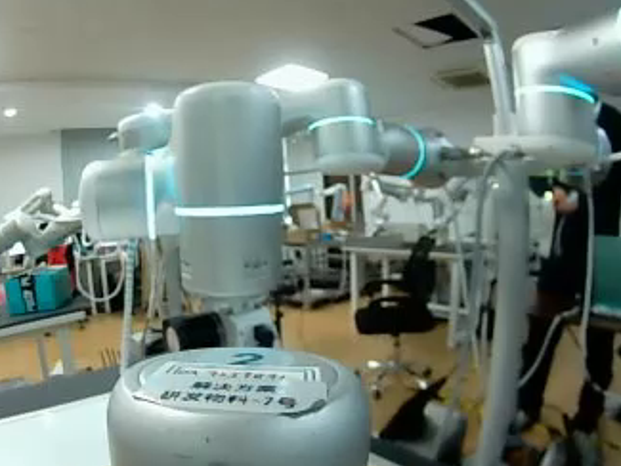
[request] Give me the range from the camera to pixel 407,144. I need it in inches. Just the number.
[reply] 34
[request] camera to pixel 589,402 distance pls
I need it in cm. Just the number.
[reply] 145
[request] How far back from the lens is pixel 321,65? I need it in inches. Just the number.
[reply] 158
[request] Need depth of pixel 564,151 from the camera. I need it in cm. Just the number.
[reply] 45
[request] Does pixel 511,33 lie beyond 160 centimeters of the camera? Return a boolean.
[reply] true
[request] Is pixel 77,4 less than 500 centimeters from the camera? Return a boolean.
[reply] true
